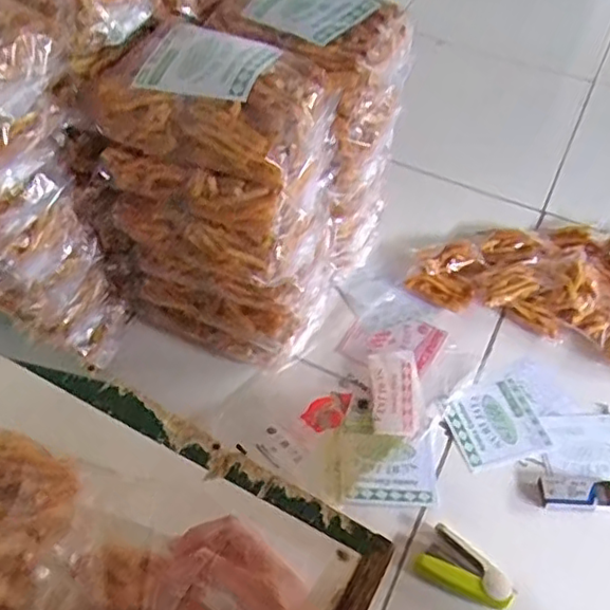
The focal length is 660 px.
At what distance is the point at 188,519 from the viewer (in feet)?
1.512

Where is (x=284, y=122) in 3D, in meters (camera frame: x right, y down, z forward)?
(-0.015, -0.141, 0.504)

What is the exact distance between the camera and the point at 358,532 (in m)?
0.471

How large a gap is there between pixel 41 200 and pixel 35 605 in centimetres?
32.7

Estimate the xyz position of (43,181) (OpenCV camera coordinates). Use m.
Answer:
(-0.222, -0.105, 0.552)

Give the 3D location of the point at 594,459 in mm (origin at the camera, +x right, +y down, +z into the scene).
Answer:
(305, 162, 697)

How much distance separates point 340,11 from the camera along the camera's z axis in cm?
62.7

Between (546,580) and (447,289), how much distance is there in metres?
0.343

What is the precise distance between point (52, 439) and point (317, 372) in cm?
34.6

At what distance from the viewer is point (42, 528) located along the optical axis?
1.334ft

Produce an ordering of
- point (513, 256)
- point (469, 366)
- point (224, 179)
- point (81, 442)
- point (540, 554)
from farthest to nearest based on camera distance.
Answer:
1. point (513, 256)
2. point (469, 366)
3. point (540, 554)
4. point (224, 179)
5. point (81, 442)

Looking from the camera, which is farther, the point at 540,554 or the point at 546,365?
the point at 546,365

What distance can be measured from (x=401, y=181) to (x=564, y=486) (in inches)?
21.91

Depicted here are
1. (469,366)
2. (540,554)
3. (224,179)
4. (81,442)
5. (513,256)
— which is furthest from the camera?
(513,256)

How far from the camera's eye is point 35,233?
0.568 metres

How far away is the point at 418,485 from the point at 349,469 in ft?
0.235

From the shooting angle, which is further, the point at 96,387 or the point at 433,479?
the point at 433,479

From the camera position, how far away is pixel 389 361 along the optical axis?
74.3 centimetres

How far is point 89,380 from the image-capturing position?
20.39 inches

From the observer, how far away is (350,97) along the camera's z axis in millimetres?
605

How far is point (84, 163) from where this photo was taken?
61.7 centimetres

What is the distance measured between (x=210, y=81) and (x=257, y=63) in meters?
0.043

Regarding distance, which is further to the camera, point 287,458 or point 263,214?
point 287,458
